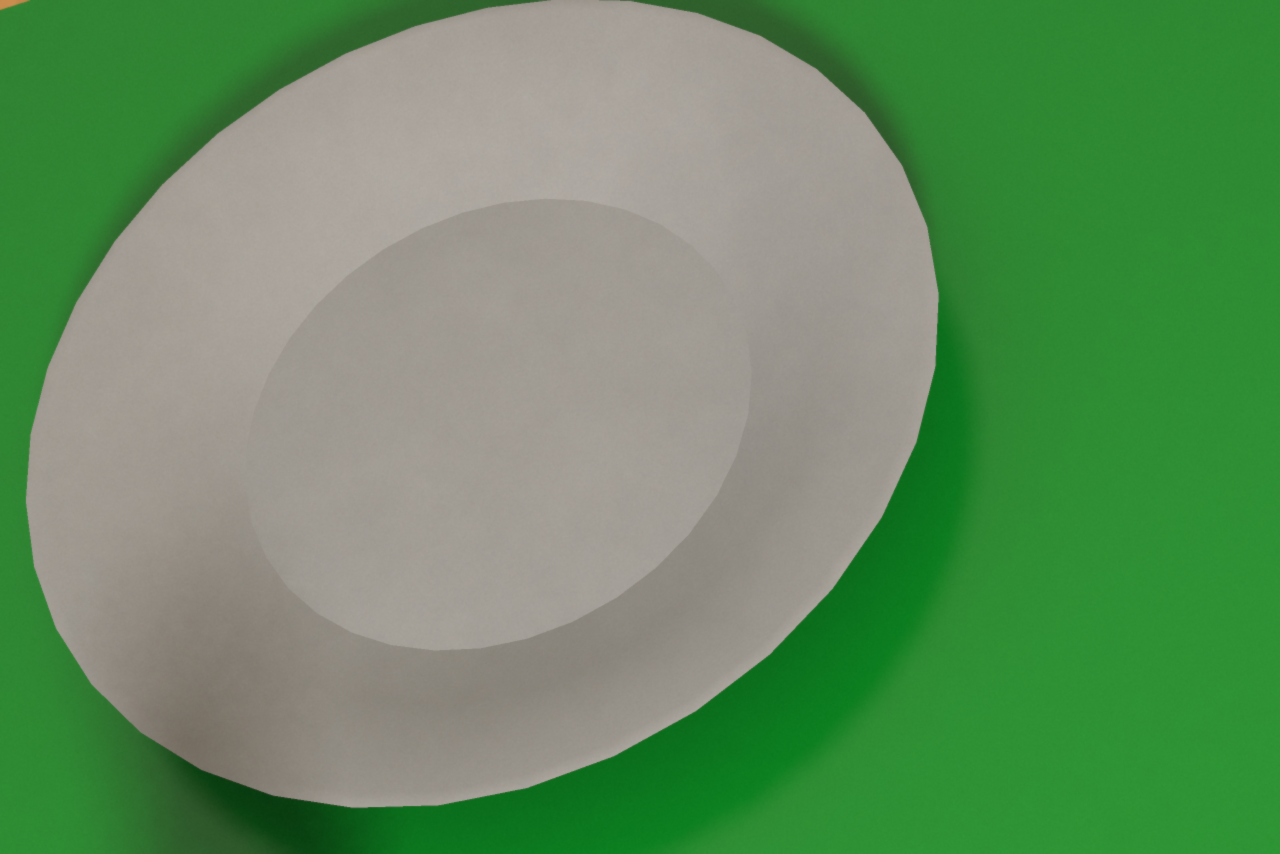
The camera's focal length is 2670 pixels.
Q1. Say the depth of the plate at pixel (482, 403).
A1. That's 58.8 cm.

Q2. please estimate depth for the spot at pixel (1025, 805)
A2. The spot at pixel (1025, 805) sits about 50.5 cm away.

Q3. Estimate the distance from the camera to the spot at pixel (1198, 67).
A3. The spot at pixel (1198, 67) sits about 58.7 cm away.

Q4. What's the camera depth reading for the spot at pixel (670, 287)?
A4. Estimated at 59.0 cm.

